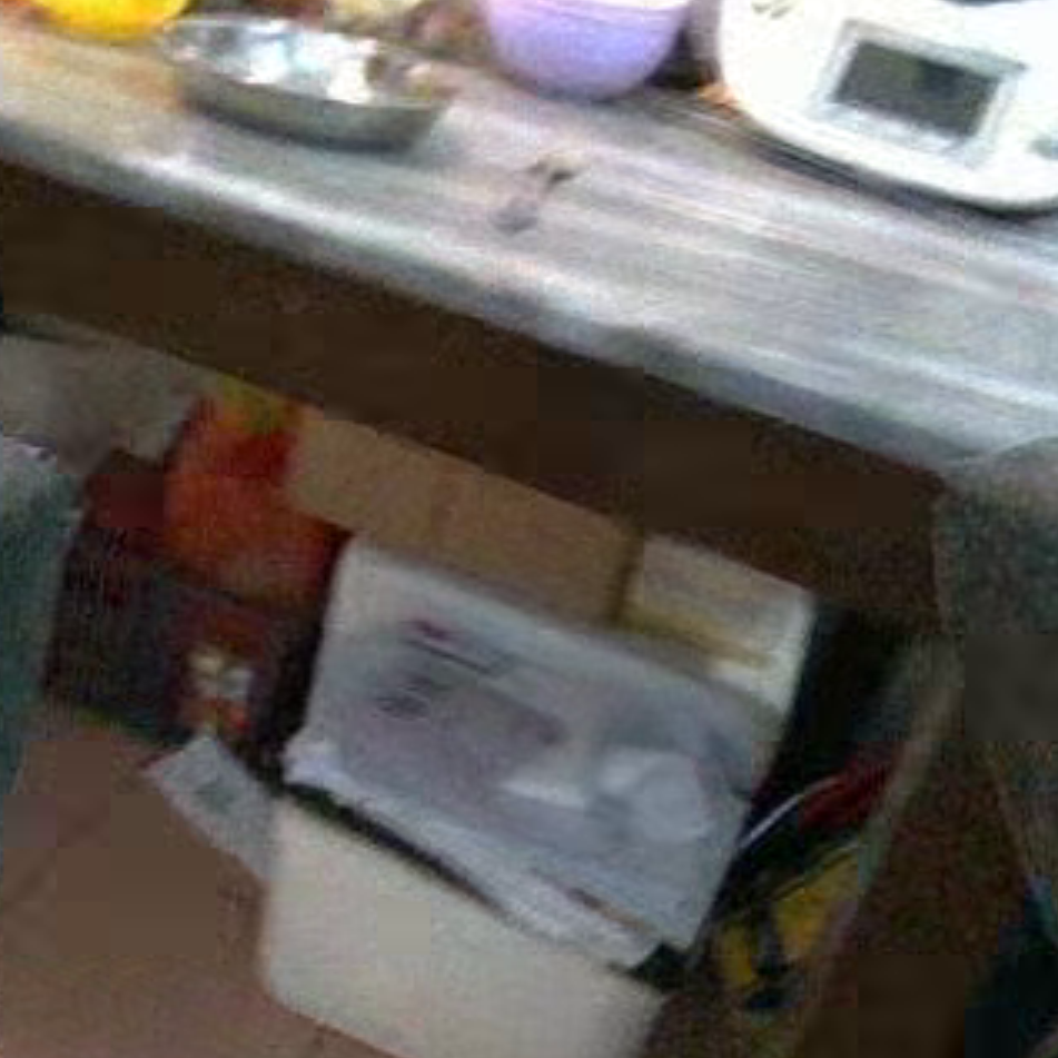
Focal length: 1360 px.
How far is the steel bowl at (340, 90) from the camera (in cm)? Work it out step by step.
Real size ≈ 13.7 cm
Edges: (162, 49), (439, 113)
Size in the image = sqrt((439 - 162)^2 + (113 - 49)^2) = 284 px
Distance from the camera = focal length * real size / size in the image = 1360 * 13.7 / 284 = 65.6 cm
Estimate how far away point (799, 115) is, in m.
0.842
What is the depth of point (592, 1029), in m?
0.899
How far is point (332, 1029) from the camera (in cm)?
103.0
